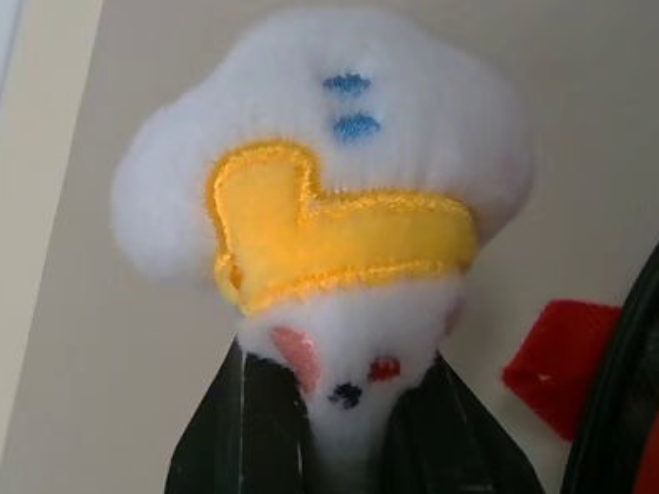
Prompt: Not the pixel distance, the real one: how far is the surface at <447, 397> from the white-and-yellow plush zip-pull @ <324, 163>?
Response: 1.1 inches

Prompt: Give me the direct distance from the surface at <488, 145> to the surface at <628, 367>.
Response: 2.3 inches

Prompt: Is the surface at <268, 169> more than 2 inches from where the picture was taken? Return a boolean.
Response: true

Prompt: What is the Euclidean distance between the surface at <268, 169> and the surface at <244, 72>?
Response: 0.5 inches

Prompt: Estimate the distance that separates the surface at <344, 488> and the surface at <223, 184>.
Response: 1.4 inches

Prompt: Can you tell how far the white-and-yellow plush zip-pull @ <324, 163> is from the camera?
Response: 2.8 inches

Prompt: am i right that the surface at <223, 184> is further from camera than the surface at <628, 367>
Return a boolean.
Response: false

